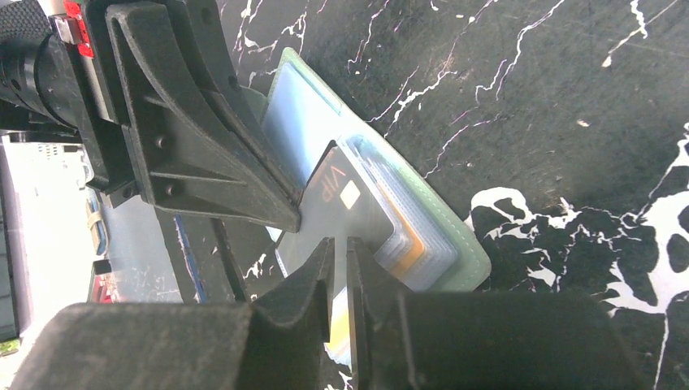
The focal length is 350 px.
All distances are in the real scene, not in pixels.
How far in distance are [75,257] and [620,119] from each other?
0.999 meters

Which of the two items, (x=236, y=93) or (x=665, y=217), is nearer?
(x=665, y=217)

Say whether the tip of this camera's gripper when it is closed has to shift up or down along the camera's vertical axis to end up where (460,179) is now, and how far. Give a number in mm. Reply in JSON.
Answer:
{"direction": "up", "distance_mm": 27}

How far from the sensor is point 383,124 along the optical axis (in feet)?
0.532

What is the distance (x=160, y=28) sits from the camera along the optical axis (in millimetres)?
145

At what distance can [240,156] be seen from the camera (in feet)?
0.559

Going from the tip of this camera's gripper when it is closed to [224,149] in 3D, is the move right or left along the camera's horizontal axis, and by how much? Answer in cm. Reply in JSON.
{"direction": "left", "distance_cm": 5.5}

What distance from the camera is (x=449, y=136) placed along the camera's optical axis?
5.46 inches

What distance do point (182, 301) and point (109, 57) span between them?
317 mm

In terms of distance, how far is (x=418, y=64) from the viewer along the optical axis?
14.6cm

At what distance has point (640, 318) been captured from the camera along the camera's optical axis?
0.100 meters

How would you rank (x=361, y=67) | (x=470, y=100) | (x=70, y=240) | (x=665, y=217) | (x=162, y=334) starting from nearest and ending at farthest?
1. (x=162, y=334)
2. (x=665, y=217)
3. (x=470, y=100)
4. (x=361, y=67)
5. (x=70, y=240)

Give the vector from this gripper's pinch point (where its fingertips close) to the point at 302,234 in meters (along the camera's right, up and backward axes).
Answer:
(-0.020, 0.000, -0.034)

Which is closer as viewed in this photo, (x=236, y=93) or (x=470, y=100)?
(x=470, y=100)

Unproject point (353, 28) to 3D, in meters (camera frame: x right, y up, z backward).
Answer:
(0.004, 0.083, -0.170)

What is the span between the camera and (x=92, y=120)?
0.158 m

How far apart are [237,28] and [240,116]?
0.110 m

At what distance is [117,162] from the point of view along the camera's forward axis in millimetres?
178

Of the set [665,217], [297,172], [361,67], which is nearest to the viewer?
[665,217]

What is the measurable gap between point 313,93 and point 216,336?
0.165 metres

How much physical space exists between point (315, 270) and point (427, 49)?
3.94 inches

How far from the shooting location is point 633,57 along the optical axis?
0.096m

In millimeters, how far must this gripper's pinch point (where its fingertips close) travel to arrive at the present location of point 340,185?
26

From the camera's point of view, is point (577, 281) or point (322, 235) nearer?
point (577, 281)

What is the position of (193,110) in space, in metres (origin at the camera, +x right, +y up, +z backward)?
(-0.068, 0.040, -0.158)

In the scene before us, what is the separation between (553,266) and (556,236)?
0.010 m

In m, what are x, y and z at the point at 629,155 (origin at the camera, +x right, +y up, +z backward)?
(0.081, 0.012, -0.099)
